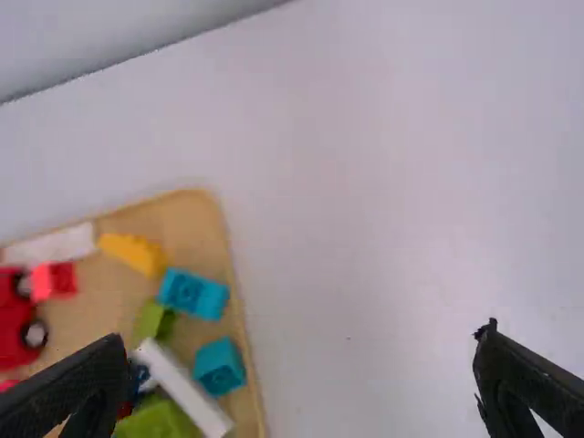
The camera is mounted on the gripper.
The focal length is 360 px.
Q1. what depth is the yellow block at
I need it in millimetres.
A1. Roughly 313 mm

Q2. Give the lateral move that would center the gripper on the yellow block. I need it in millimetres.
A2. 146 mm left

